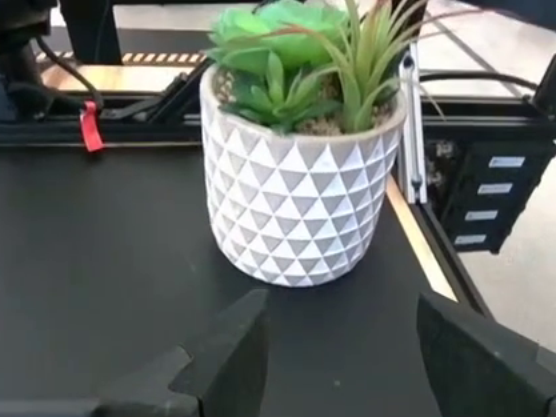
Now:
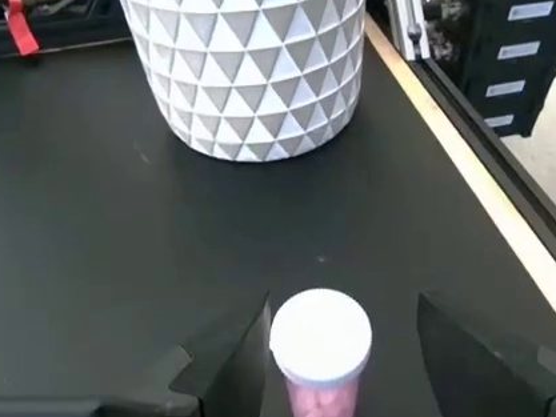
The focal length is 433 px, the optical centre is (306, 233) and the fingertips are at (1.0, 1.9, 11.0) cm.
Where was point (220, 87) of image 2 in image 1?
[264, 213]
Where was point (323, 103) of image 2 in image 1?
[342, 237]
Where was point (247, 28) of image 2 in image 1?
[295, 182]
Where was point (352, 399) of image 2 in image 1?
out of view
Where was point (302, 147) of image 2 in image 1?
[317, 267]
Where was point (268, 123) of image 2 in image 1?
[294, 245]
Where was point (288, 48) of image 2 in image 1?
[323, 199]
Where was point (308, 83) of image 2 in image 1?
[333, 223]
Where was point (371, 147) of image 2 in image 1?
[375, 277]
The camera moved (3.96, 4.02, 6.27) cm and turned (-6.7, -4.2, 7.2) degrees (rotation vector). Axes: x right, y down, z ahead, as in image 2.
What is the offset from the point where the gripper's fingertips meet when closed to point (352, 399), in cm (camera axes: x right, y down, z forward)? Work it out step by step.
In image 1: out of view, so can't triangulate
Depth ≈ 13.4 cm
Right of the camera = (x - centre x) × depth / focal length = (352 - 306) × 13.4 / 433 = 1.4 cm
Down from the camera = (y - centre y) × depth / focal length = (399 - 233) × 13.4 / 433 = 5.1 cm
From the fingertips = (right, down, depth) - fingertips = (1.4, 5.1, 13.4) - (1.0, 1.9, 11.0) = (0.4, 3.2, 2.4) cm
Is that point where the fingertips would close? no
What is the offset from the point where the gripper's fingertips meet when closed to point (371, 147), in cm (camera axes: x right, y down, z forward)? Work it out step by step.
In image 1: (375, 277)
Lens distortion: small
With the camera's turn undone = (375, 277) rotated by (6.7, 4.2, -7.2) degrees = (409, 216)
Parallax in y = 216 - 147 = 69 px
Pixels from centre = 216 - 233 = -17 px
Depth = (focal length × move down - pixels from centre × move ahead) / parallax = (433 × 4.02 - (-17) × 6.27) / 69 = (1740.66 - (-106.59)) / 69 = 1847.25 / 69 = 26.8 cm
Right of the camera = (x - centre x) × depth / focal length = (371 - 306) × 26.8 / 433 = 4.0 cm
Down from the camera = (y - centre y) × depth / focal length = (147 - 233) × 26.8 / 433 = -5.3 cm
From the fingertips = (right, down, depth) - fingertips = (4.0, -5.3, 26.8) - (1.0, 1.9, 11.0) = (3.0, -7.2, 15.8) cm
Is that point where the fingertips would close? no
